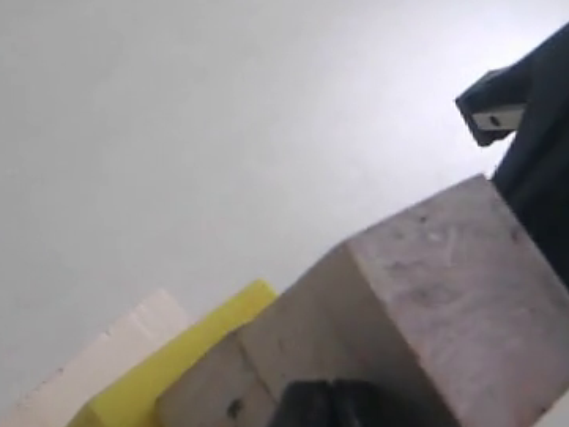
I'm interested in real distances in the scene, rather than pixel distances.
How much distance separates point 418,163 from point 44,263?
239 millimetres

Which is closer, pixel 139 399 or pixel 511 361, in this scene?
pixel 511 361

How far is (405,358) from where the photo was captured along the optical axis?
11.7cm

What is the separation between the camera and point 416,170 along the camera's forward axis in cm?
47.7

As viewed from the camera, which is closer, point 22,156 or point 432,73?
point 22,156

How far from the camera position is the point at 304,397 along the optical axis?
0.11m

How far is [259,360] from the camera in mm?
147

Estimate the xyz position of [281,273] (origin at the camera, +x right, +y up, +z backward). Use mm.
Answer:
(-2, -31, -395)

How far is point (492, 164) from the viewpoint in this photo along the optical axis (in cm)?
51.5

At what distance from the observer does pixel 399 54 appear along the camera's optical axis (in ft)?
1.73

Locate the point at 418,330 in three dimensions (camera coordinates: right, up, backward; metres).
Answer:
(0.021, -0.018, -0.118)

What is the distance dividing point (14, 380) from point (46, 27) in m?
0.19

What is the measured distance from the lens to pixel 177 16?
45.1cm

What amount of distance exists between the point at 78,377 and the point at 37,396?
13mm

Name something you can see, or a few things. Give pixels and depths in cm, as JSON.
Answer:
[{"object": "top cube", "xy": [459, 306], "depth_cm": 12.3}]

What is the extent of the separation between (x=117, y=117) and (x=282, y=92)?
10.5 cm

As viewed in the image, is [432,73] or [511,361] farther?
[432,73]

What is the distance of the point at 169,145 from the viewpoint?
1.323ft
